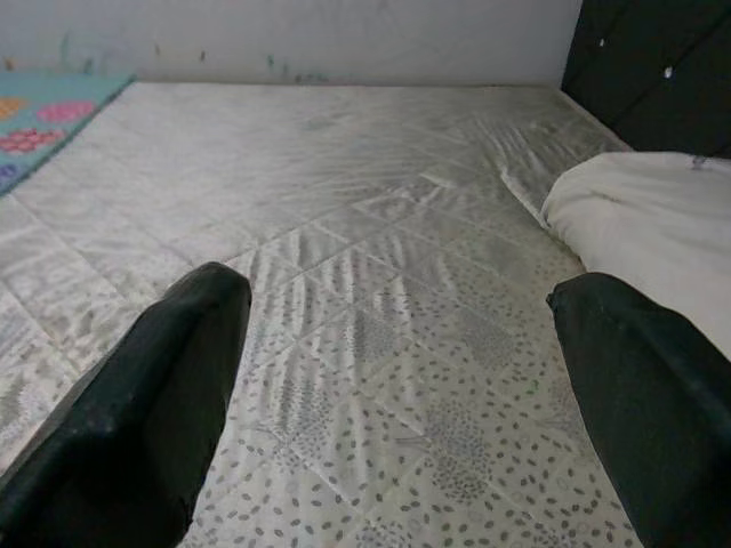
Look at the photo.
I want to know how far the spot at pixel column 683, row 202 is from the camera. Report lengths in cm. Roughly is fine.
About 57 cm from the camera.
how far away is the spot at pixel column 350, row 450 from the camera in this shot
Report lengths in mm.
Looks like 451 mm.
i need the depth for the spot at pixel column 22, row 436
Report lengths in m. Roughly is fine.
It's about 0.46 m away.
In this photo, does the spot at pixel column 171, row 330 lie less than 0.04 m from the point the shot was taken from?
no
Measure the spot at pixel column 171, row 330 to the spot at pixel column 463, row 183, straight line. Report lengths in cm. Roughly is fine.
Straight line: 87 cm.
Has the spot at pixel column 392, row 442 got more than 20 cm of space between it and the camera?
yes
